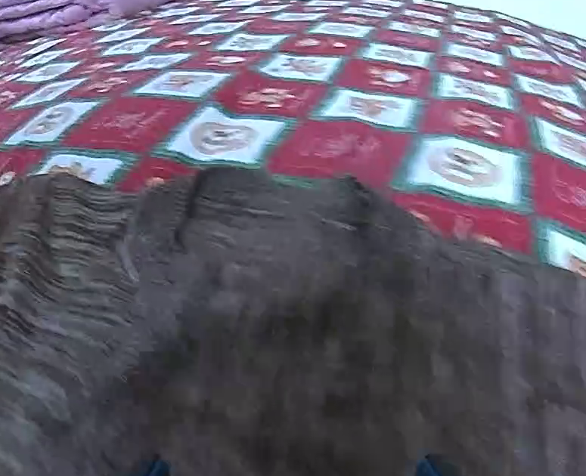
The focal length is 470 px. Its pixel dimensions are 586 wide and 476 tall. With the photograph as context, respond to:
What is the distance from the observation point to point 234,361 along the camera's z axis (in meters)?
0.181

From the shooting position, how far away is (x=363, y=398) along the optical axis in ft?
0.534

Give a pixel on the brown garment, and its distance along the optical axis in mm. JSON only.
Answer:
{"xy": [285, 349], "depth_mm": 183}

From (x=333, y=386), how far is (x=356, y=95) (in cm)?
33.3

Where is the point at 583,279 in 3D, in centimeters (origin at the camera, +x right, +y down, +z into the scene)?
(14.2, 1.3, 19.6)

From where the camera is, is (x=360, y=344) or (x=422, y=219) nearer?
(x=360, y=344)

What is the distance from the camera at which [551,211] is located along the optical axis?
27.0 centimetres

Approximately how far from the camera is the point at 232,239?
0.250 metres

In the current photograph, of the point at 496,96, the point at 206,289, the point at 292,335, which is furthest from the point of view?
the point at 496,96

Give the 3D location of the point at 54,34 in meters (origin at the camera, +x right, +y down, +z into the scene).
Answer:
(-0.499, -0.470, 0.847)

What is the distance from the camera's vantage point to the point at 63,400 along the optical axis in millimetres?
171

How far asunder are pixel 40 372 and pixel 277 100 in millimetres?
322

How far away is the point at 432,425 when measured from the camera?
0.152 m

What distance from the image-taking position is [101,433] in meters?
0.159

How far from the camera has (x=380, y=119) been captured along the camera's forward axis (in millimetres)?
387

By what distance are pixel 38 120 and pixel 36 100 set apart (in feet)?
0.295

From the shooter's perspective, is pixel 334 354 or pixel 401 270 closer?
pixel 334 354

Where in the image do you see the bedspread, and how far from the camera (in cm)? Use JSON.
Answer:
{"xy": [512, 122], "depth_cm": 38.2}

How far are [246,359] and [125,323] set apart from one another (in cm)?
6.4
